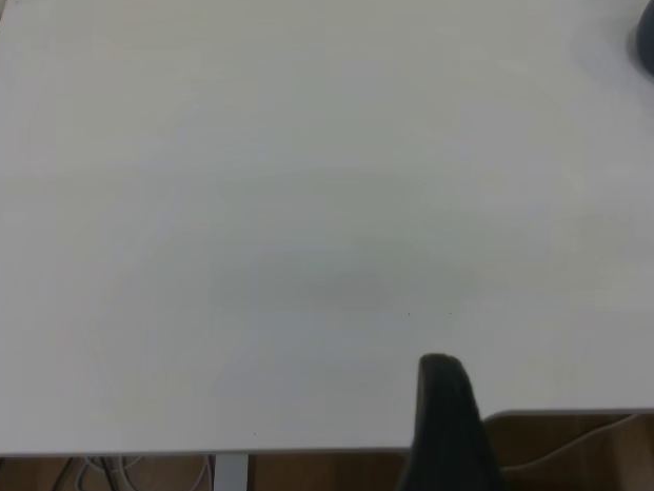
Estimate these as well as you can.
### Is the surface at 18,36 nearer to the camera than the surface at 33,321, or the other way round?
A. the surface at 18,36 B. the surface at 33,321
B.

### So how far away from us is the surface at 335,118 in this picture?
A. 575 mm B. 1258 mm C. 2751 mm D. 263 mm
A.

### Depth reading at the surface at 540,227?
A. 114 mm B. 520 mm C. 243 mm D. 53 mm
B.

